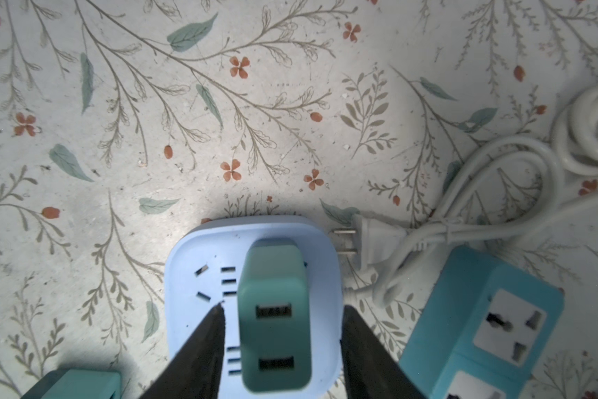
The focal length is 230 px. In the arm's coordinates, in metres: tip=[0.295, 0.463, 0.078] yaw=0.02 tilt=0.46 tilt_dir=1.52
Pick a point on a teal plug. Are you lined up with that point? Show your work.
Teal plug: pixel (273, 295)
Where the gripper would land: (281, 318)
Offset right in the picture ≈ -0.003 m
Offset up in the picture ≈ 0.014 m
Picture right, in the arm's axes = (cos(yaw), sin(yaw)) = (cos(0.02), sin(0.02)) = (1.000, 0.020)
Picture up, in the arm's axes = (-sin(yaw), cos(yaw)) = (-0.020, 1.000)
Move = offset right × picture right + offset up × picture up = -0.003 × (1.000, 0.020) + 0.014 × (-0.020, 1.000) = (-0.003, 0.014) m
Goal = tip + move = (0.295, 0.463) + (-0.003, 0.014) = (0.292, 0.477) m
Distance to move = √((-0.003)² + 0.014²) = 0.014 m
Lined up (within 0.02 m)? 0.014 < 0.02, so yes
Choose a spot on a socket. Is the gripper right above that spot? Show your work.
Socket: pixel (509, 328)
Where the gripper would land: (281, 318)
Offset right in the picture ≈ 0.132 m
Offset up in the picture ≈ -0.028 m
Picture right, in the arm's axes = (cos(yaw), sin(yaw)) = (cos(0.02), sin(0.02)) = (1.000, 0.020)
Picture up, in the arm's axes = (-sin(yaw), cos(yaw)) = (-0.020, 1.000)
Move = offset right × picture right + offset up × picture up = 0.132 × (1.000, 0.020) + (-0.028) × (-0.020, 1.000) = (0.133, -0.025) m
Goal = tip + move = (0.295, 0.463) + (0.133, -0.025) = (0.428, 0.438) m
Distance to move = √(0.133² + (-0.025)²) = 0.135 m
Lined up (within 0.02 m)? 0.135 ≥ 0.02, so no
